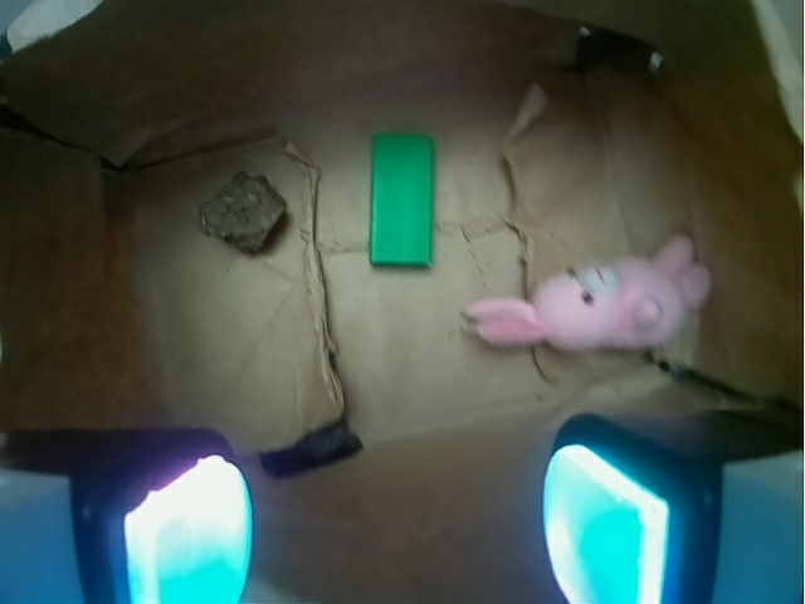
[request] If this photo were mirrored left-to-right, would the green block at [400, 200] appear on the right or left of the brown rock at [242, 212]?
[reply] Left.
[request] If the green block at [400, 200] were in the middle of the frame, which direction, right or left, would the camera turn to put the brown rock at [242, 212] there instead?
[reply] Left.
